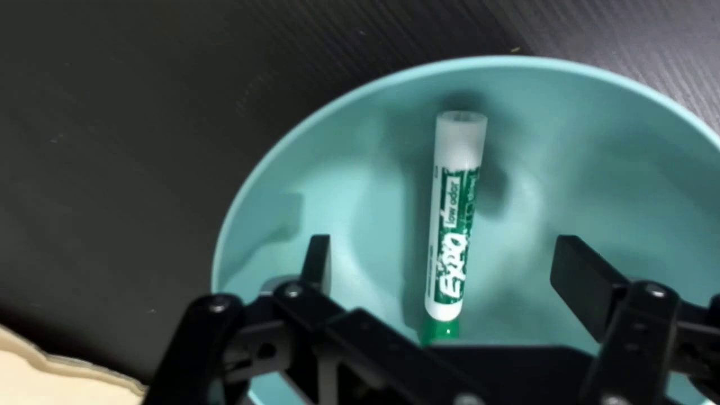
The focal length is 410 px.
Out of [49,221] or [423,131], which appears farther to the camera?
[49,221]

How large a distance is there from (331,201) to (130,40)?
3.98 inches

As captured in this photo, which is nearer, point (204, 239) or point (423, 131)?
point (423, 131)

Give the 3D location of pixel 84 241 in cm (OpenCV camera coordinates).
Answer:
(-14.0, 1.9, 20.7)

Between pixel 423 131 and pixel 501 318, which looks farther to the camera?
pixel 501 318

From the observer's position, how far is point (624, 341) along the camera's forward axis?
0.288ft

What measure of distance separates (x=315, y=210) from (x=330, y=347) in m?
0.09

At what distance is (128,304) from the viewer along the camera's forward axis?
224 mm

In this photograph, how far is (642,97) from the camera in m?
0.12

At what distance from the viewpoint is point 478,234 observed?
0.19 m

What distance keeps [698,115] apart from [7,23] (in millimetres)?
277

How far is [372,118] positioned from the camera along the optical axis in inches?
6.05

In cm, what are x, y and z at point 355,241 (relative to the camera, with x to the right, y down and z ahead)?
(-0.4, 1.7, 19.4)

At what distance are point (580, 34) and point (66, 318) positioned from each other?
0.29m

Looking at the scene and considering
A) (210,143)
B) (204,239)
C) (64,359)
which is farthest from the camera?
(64,359)

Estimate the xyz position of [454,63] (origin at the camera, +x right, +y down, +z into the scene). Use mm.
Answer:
(24, -37, 109)

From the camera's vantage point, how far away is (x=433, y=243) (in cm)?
17.1

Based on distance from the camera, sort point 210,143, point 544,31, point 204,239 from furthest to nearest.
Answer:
point 204,239
point 210,143
point 544,31

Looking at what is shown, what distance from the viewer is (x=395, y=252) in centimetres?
19.8

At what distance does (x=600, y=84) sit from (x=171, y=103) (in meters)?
0.16

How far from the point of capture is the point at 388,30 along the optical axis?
15.6 cm

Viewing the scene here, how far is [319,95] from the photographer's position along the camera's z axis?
0.17 meters

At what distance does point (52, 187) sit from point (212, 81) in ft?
0.32
